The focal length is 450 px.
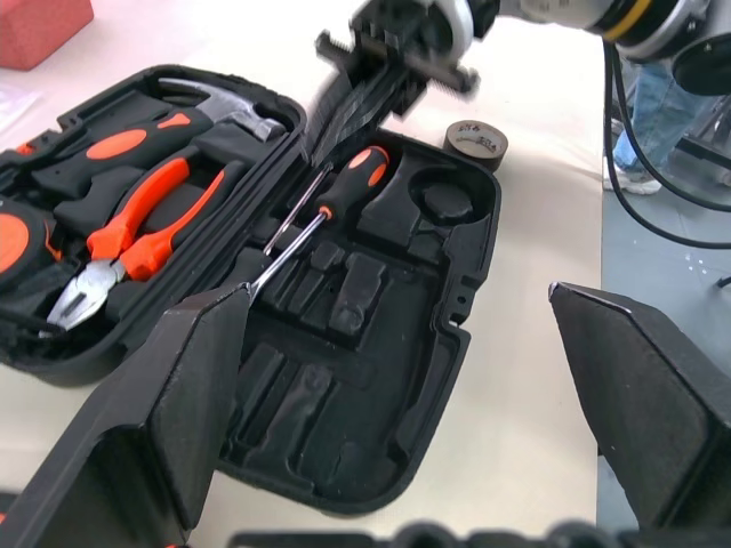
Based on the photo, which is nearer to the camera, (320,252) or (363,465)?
(363,465)

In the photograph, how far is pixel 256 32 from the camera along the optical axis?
0.45m

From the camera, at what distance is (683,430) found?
63 mm

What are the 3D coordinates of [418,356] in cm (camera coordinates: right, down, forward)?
(2.8, 4.2, 23.5)

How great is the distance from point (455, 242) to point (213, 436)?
8.61 inches

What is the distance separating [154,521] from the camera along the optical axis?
0.212 feet

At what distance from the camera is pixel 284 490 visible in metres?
0.18

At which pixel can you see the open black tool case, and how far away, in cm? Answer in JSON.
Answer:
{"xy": [457, 331], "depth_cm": 22.7}

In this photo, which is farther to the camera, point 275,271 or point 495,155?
point 495,155

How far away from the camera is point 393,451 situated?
0.20m

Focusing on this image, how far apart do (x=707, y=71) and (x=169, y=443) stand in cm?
34.0

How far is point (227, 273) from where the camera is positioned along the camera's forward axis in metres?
0.24

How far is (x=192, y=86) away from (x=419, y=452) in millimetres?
308

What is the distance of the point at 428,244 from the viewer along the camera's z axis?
0.28 m

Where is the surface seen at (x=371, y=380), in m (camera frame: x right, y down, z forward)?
(0.003, 0.052, 0.223)

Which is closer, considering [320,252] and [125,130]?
[320,252]

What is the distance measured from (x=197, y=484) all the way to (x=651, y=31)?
31.8 cm

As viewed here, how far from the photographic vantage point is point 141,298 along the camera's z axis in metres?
0.22
